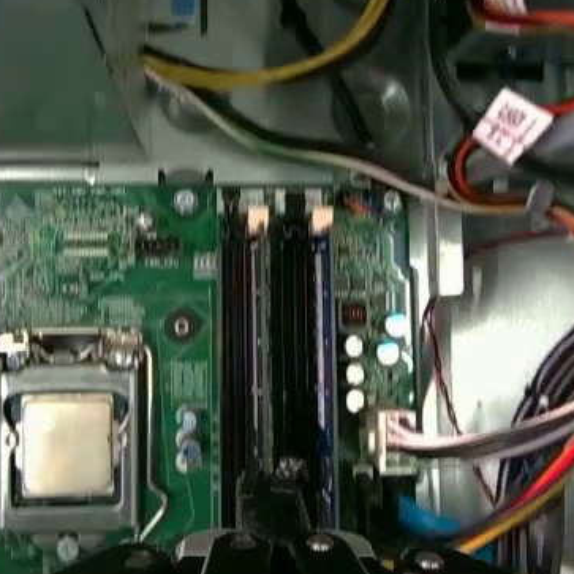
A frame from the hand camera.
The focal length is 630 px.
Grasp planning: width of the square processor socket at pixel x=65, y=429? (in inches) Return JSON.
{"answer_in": 1.2}

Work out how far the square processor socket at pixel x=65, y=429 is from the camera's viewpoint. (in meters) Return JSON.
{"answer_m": 0.206}

